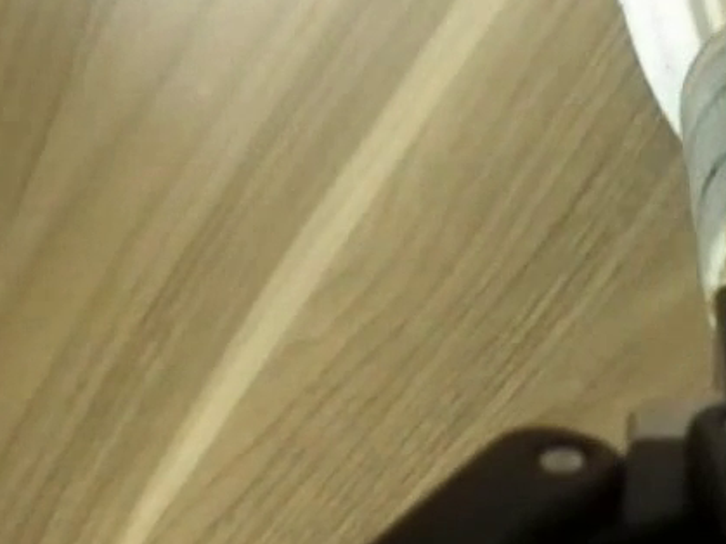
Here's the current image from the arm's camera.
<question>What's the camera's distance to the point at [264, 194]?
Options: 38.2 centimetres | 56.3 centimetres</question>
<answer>38.2 centimetres</answer>
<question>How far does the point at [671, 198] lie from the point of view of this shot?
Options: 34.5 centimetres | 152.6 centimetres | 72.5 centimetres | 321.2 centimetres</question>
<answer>34.5 centimetres</answer>
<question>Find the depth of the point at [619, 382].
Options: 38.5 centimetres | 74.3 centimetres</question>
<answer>38.5 centimetres</answer>
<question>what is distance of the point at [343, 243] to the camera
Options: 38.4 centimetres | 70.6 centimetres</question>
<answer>38.4 centimetres</answer>
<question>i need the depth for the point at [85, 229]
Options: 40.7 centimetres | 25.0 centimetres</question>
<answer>40.7 centimetres</answer>
